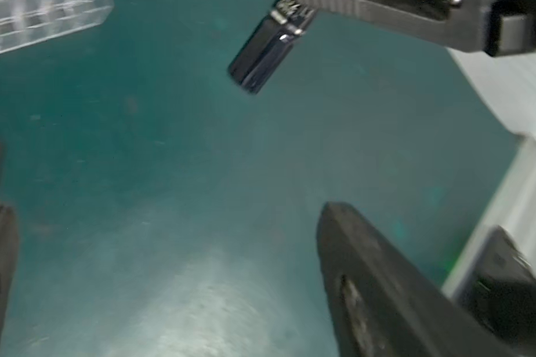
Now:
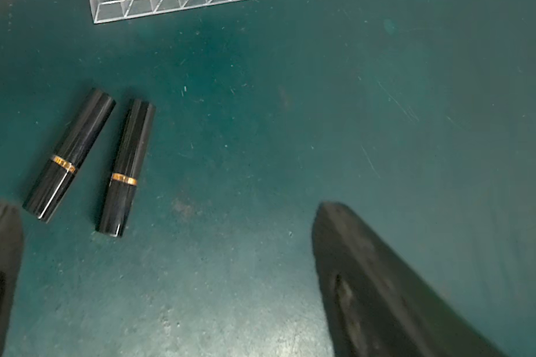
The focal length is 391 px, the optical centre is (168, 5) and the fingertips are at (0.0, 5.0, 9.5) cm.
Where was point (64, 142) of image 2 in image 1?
out of view
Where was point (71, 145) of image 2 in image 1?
out of view
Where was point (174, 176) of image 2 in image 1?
[29, 202]
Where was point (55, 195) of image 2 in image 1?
out of view
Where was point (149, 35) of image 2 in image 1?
out of view
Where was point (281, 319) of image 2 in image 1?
[142, 301]
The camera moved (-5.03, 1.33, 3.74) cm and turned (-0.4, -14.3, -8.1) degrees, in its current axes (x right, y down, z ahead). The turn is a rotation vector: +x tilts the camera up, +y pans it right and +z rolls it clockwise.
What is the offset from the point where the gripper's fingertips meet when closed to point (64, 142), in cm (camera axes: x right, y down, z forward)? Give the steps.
Match in image 1: out of view, so can't triangulate
Depth by eye: about 24.7 cm
Right of the camera: about -6.5 cm
Down from the camera: about 8.2 cm
From the fingertips = (right, down, depth) - fingertips = (-6.5, 8.2, 24.7) - (0.0, 5.0, 9.5) = (-6.5, 3.2, 15.2) cm
Is that point where the fingertips would close? no
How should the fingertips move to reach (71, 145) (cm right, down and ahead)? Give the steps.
Match in image 1: out of view, so can't triangulate
Depth by eye: about 24.4 cm
Right of the camera: about -6.1 cm
Down from the camera: about 8.2 cm
From the fingertips = (right, down, depth) - fingertips = (-6.1, 8.2, 24.4) - (0.0, 5.0, 9.5) = (-6.1, 3.2, 14.9) cm
Is that point where the fingertips would close? no
